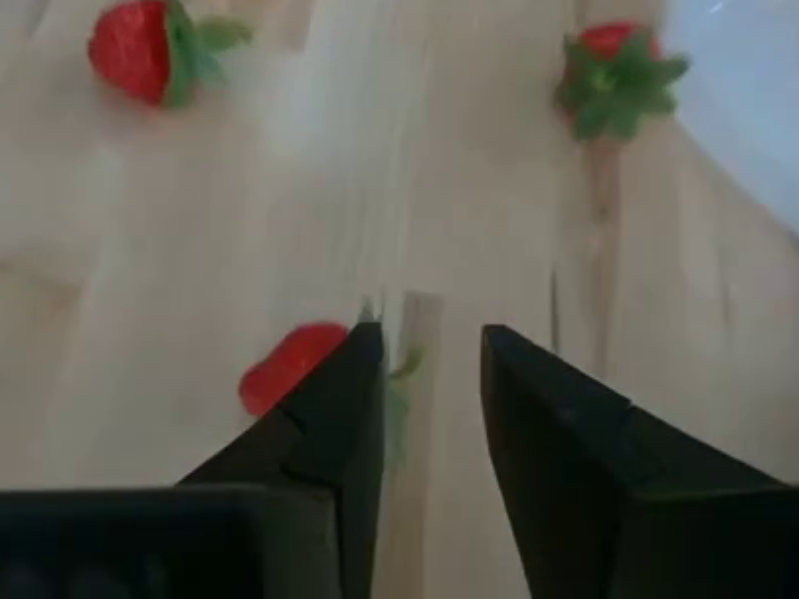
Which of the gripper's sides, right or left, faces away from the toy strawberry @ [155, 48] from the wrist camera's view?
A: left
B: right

B

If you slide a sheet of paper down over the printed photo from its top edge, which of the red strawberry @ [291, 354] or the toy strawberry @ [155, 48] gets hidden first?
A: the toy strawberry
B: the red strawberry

A

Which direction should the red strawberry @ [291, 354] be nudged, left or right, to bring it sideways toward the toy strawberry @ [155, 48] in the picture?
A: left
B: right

A

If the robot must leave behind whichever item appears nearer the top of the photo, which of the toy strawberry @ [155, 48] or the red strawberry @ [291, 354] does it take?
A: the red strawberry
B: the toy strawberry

A

